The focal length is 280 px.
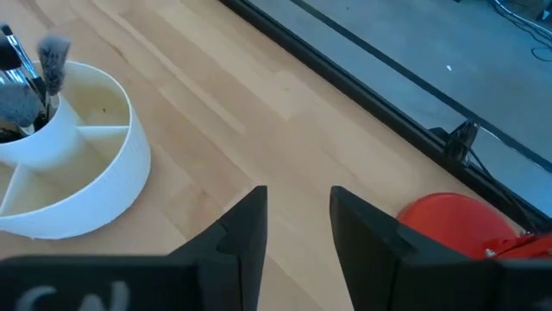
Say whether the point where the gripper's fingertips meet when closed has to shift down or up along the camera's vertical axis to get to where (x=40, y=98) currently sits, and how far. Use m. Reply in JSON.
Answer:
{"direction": "up", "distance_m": 0.059}

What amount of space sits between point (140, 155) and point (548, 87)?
8.463ft

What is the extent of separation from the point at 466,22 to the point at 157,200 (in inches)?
102.70

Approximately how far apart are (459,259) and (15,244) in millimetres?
365

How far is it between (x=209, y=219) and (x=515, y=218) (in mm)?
375

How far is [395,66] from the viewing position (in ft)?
5.72

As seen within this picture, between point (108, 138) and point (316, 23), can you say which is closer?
point (108, 138)

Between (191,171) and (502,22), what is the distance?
2.83 m

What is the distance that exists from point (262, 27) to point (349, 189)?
11.63 inches

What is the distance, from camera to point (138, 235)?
0.29 meters

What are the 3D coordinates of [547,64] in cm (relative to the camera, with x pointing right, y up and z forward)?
(194.7, 65.1, 198.5)

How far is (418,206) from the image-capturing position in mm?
328

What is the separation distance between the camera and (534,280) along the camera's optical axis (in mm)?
34

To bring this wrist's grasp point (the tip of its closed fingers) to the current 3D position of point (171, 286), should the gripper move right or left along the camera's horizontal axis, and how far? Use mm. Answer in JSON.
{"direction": "left", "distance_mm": 23}

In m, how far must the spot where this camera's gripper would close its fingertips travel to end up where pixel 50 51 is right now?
0.19

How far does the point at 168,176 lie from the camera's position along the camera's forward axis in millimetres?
322

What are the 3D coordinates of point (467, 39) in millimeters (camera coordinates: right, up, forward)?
(1397, 839, 2002)

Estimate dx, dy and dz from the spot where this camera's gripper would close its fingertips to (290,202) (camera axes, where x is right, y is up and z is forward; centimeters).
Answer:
(0.8, -3.6, 21.9)

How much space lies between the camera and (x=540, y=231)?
333 millimetres

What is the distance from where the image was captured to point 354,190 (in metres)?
0.35

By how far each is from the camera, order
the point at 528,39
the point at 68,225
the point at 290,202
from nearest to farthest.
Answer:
the point at 68,225 < the point at 290,202 < the point at 528,39

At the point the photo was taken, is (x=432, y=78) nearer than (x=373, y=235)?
No

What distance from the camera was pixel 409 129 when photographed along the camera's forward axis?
388 mm

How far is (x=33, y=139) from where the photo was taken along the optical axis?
20.3 cm

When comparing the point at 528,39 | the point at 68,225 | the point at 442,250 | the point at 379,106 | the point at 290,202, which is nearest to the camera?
the point at 442,250

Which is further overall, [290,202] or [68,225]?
[290,202]

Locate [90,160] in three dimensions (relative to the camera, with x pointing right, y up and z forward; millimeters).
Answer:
(-171, -4, 258)
